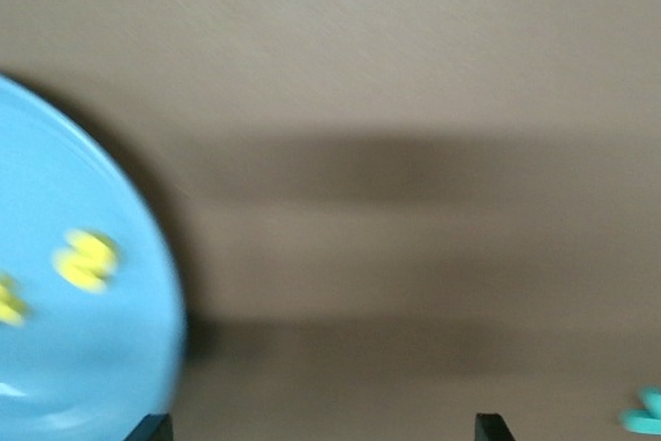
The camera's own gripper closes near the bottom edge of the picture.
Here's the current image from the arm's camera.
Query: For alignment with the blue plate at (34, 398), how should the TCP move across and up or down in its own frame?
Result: left: 5.6 inches; down: 0.9 inches
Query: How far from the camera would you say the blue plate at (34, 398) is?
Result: 9.5 inches
